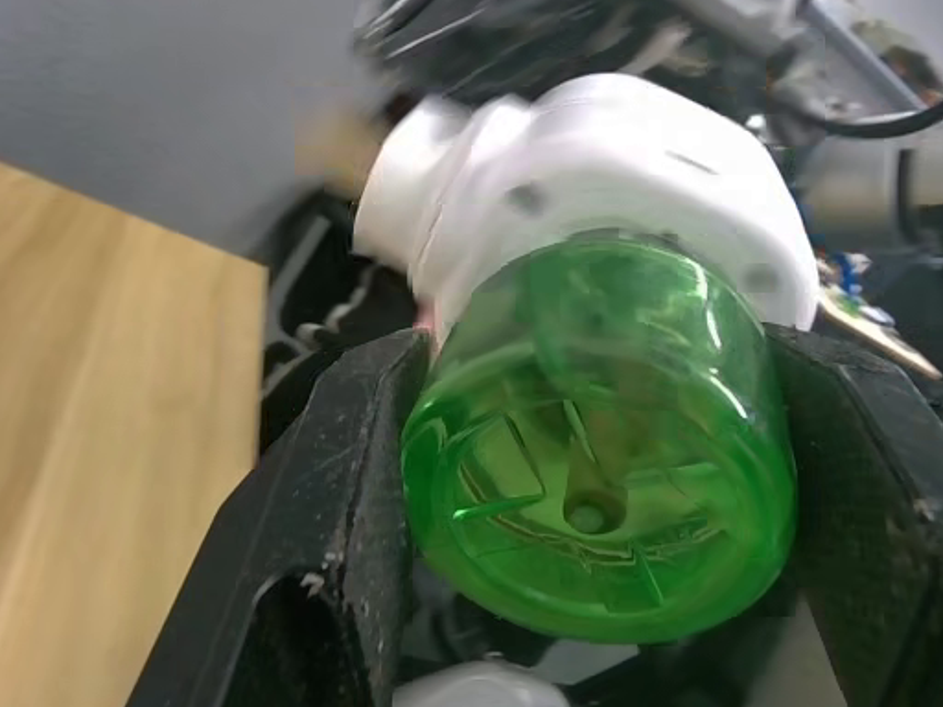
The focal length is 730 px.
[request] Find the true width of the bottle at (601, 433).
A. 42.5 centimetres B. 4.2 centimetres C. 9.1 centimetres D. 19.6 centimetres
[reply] B
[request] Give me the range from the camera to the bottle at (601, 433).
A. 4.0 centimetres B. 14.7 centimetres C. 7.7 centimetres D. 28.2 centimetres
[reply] C
